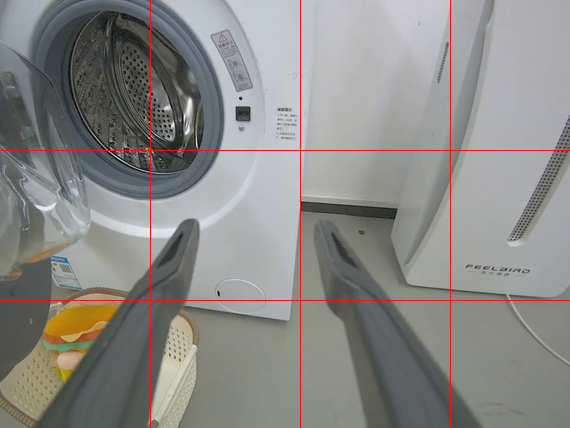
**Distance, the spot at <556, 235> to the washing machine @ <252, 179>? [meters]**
Around 0.677 m.

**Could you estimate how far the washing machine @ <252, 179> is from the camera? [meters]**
Somewhere near 0.484 m.

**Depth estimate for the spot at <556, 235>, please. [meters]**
Close to 0.680 m.

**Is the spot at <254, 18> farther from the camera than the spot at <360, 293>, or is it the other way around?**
I think the spot at <254, 18>.

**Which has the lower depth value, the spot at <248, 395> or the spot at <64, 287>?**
The spot at <248, 395> is nearer the lens.

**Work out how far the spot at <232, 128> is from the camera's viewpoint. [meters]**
I'd say 0.458 m.

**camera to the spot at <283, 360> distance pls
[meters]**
0.625 m from the camera.

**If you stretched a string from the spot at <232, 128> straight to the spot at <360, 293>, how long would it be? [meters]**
~0.422 m

